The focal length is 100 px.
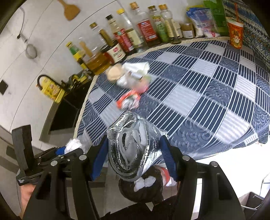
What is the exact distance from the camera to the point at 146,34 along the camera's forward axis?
387 mm

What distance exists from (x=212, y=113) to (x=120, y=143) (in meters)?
0.203

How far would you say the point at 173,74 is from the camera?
0.286 m

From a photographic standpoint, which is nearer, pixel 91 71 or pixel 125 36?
pixel 125 36

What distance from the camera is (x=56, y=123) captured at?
0.621 m

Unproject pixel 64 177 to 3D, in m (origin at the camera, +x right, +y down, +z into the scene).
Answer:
(-0.057, 0.053, 0.058)

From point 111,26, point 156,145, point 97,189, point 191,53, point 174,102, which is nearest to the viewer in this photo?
point 156,145

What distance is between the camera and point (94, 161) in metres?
0.071

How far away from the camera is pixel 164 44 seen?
0.400m

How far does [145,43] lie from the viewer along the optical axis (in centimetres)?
42.0

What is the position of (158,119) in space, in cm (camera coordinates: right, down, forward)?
(5.9, 1.7, 23.7)

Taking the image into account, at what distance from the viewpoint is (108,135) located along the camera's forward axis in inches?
4.47

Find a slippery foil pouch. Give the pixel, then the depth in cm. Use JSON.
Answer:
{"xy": [133, 145], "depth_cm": 9.8}

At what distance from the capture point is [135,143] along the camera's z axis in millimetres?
99

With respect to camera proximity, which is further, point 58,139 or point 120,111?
point 58,139

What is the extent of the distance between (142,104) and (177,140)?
13.7cm

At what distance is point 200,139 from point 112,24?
0.552m

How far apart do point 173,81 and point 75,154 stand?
0.304m
